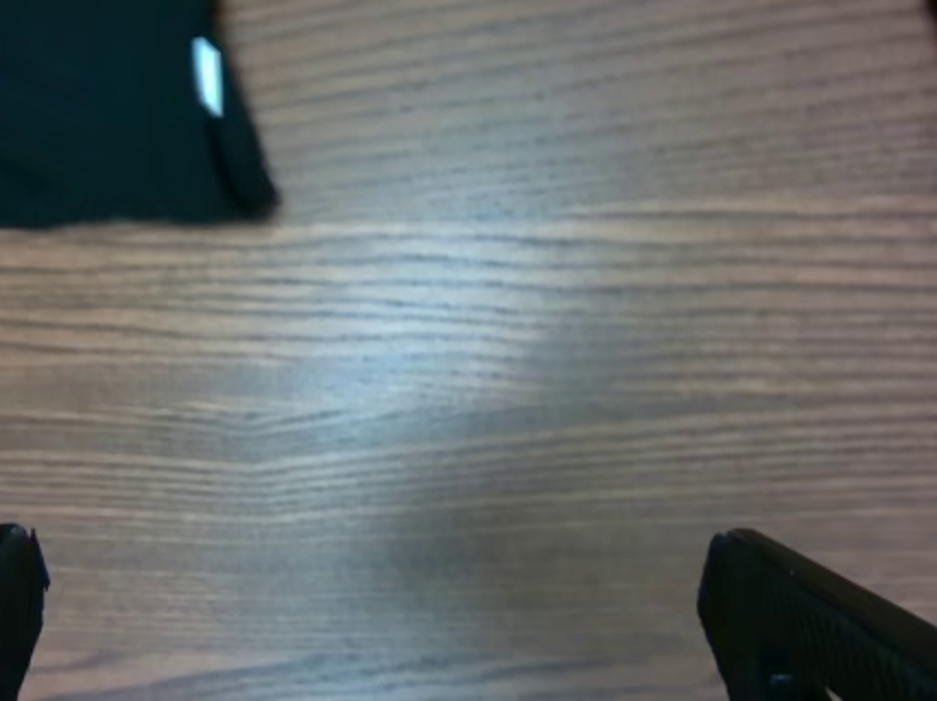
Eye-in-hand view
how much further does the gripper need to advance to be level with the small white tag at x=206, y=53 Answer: The approach-axis offset between the TCP and the small white tag at x=206, y=53 is 23.3 cm.
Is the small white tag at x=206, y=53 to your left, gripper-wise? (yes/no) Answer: Yes
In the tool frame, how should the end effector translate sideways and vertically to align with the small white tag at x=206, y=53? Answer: To line the gripper up with the small white tag at x=206, y=53 in its own frame, it should move 6.9 cm to the left and 4.5 cm up.
